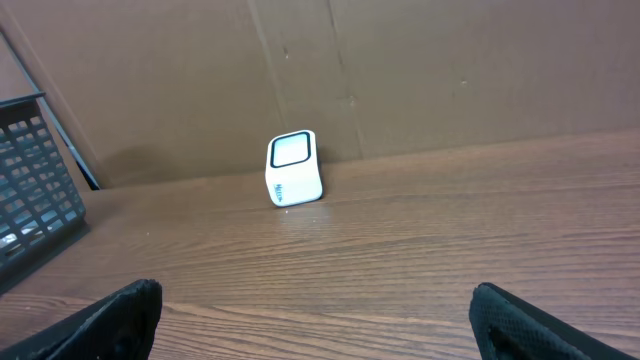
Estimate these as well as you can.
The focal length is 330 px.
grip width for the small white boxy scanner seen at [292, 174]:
8.7cm
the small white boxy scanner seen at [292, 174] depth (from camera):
53.0cm
